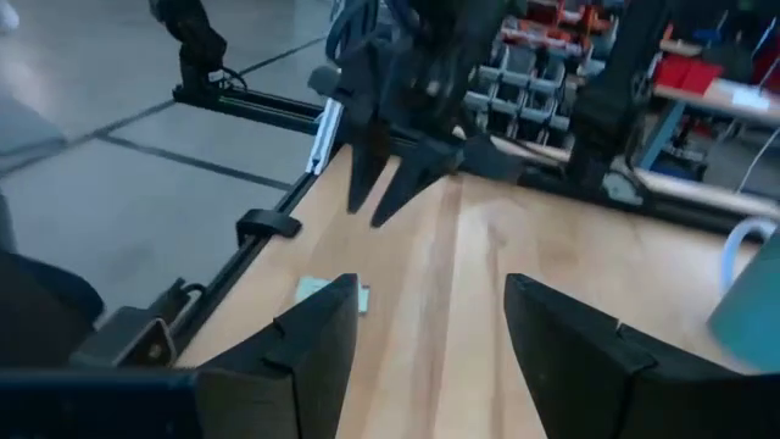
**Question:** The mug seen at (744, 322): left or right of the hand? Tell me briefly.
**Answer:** Right, I think.

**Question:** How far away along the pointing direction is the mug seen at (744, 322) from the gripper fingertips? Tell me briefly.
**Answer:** About 205 millimeters.

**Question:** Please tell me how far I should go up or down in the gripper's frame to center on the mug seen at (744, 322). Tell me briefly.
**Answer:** Go 155 millimeters down.

